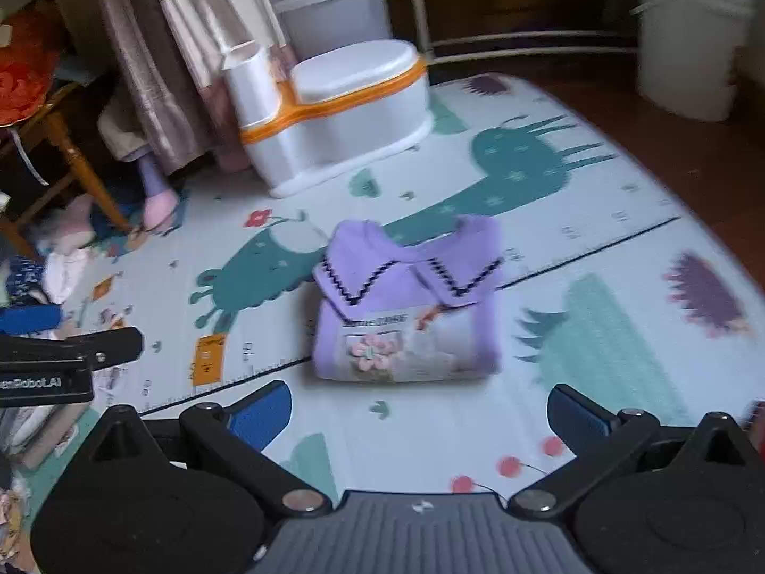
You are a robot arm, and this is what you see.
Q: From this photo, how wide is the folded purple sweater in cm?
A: Probably around 19.9 centimetres.
